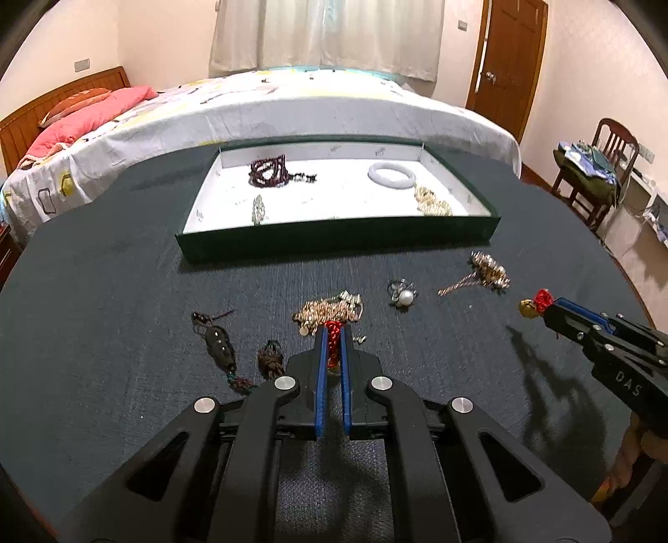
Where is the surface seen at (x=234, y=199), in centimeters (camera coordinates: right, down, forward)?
(-11.9, -8.4, 28.2)

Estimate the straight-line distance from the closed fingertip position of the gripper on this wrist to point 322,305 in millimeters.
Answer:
55

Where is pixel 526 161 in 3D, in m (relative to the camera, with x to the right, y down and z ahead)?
(2.007, -1.133, 1.958)

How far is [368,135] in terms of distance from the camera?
0.509 m

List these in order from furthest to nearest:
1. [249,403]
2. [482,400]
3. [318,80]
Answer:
[318,80] → [482,400] → [249,403]

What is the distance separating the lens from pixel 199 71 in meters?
1.275

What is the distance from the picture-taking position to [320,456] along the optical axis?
0.385 feet

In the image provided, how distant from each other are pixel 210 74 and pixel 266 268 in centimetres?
199.1

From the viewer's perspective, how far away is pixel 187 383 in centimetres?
13.8

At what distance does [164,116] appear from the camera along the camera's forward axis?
447mm

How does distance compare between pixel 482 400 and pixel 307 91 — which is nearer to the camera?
pixel 482 400

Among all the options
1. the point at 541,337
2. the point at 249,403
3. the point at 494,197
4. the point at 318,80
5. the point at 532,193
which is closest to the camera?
the point at 249,403

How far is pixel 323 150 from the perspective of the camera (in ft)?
1.169

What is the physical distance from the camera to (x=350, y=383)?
80 millimetres

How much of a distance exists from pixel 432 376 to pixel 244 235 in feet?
0.577

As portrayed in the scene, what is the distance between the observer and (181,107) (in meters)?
0.531

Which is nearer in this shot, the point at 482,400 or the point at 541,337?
the point at 482,400

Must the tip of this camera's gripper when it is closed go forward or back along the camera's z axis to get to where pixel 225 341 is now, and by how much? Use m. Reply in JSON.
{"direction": "forward", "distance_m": 0.023}

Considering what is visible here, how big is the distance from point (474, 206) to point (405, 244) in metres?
0.126

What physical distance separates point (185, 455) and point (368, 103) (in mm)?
611

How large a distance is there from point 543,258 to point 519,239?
0.142 ft

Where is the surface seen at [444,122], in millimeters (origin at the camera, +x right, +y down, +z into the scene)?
(265, -358, 508)

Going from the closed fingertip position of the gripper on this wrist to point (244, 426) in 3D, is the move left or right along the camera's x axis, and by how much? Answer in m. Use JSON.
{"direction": "left", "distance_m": 0.024}

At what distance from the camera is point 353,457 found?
118 mm

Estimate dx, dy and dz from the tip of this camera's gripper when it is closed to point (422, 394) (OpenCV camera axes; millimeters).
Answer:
(57, 46, 15)

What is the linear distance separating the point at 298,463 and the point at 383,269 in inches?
6.50

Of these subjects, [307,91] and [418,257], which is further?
[307,91]
